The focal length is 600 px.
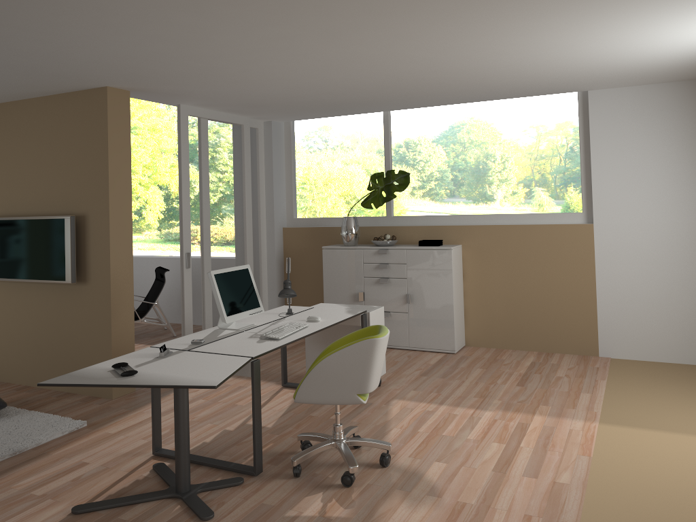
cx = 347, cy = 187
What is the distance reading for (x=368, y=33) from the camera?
373 centimetres

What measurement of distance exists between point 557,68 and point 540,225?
1.86 metres

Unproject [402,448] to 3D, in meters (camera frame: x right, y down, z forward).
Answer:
(0.35, 1.67, 3.82)

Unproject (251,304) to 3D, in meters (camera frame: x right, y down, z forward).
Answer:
(-0.72, 0.88, 4.46)

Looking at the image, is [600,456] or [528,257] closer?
[600,456]

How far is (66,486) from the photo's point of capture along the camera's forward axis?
11.2ft

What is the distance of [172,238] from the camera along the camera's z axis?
48.2 ft

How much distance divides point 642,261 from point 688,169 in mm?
951

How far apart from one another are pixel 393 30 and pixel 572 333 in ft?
12.8

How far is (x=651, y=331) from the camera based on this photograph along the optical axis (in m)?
5.68

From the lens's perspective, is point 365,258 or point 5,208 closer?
point 5,208

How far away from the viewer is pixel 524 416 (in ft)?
14.1

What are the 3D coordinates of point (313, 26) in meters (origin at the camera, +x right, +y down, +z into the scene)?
(-0.20, -0.95, 3.56)

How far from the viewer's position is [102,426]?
4.36 m

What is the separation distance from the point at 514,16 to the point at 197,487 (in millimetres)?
3212

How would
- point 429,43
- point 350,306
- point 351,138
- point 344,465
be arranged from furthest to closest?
point 351,138, point 350,306, point 429,43, point 344,465

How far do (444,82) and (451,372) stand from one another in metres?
2.64

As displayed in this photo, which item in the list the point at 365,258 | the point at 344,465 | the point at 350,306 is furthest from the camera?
the point at 365,258

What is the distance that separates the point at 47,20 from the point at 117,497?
265 centimetres

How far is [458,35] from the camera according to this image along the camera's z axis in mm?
3836

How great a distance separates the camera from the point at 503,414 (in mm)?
4360

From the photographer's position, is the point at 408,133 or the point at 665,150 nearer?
the point at 665,150

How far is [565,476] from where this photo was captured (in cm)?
337
